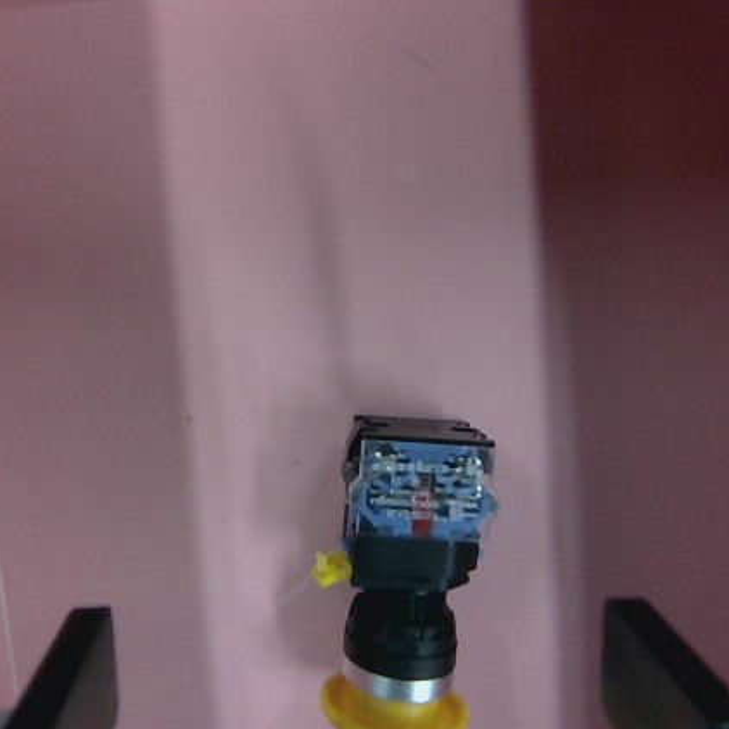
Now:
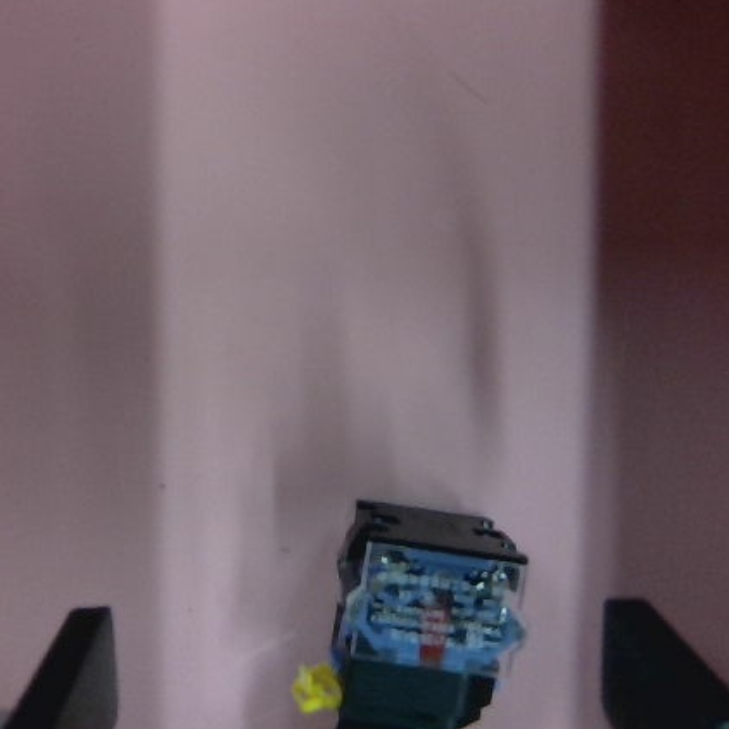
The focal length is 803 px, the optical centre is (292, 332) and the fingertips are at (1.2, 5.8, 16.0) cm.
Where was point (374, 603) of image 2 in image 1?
[371, 489]
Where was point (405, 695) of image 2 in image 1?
[402, 563]
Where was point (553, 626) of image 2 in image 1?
[528, 508]
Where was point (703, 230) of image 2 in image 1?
[632, 165]
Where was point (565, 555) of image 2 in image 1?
[533, 448]
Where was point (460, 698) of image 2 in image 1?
[449, 561]
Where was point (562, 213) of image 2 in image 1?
[506, 159]
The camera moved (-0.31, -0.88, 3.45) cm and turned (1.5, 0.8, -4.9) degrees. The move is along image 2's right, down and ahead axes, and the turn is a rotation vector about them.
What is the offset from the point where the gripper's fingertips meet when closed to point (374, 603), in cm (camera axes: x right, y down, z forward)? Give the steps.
Match in image 1: (371, 489)
Lens distortion: small
Corrected for the turn = (371, 489) rotated by (-1.5, -0.8, 4.9) degrees = (345, 516)
Parallax in y = 516 - 603 = -87 px
Pixels from centre = 516 - 332 = 184 px
Depth = (focal length × move down - pixels from centre × move ahead) / parallax = (803 × (-0.88) - 184 × 3.45) / (-87) = (-706.64 - 634.8) / (-87) = -1341.44 / (-87) = 15.4 cm
Right of the camera = (x - centre x) × depth / focal length = (374 - 292) × 15.4 / 803 = 1.6 cm
Down from the camera = (y - centre y) × depth / focal length = (603 - 332) × 15.4 / 803 = 5.2 cm
Offset = (right, down, depth) - fingertips = (1.6, 5.2, 15.4) - (1.2, 5.8, 16.0) = (0.4, -0.6, -0.6) cm
If I closed now, would that point be between the fingertips? yes
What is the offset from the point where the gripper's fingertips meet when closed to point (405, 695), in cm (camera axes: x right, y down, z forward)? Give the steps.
Match in image 1: (402, 563)
Lens distortion: small
Corrected for the turn = (402, 563) rotated by (-1.5, -0.8, 4.9) degrees = (370, 594)
Parallax in y = 594 - 695 = -101 px
Pixels from centre = 594 - 332 = 262 px
Depth = (focal length × move down - pixels from centre × move ahead) / parallax = (803 × (-0.88) - 262 × 3.45) / (-101) = (-706.64 - 903.9) / (-101) = -1610.54 / (-101) = 15.9 cm
Right of the camera = (x - centre x) × depth / focal length = (405 - 292) × 15.9 / 803 = 2.2 cm
Down from the camera = (y - centre y) × depth / focal length = (695 - 332) × 15.9 / 803 = 7.2 cm
Offset = (right, down, depth) - fingertips = (2.2, 7.2, 15.9) - (1.2, 5.8, 16.0) = (1.0, 1.4, -0.1) cm
If I closed now, would that point be between the fingertips? maybe
